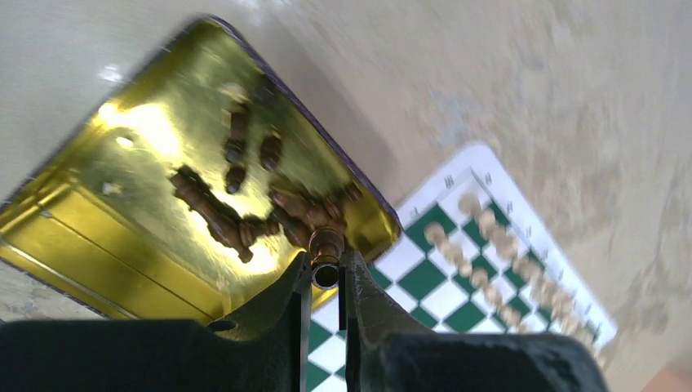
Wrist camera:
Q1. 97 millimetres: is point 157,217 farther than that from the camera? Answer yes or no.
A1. yes

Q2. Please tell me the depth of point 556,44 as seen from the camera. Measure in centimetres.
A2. 25.2

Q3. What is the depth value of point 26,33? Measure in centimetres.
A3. 18.9

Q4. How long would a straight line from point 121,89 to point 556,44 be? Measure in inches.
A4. 11.5

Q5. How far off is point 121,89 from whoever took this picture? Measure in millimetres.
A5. 203

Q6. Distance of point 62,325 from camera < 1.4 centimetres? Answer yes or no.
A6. no

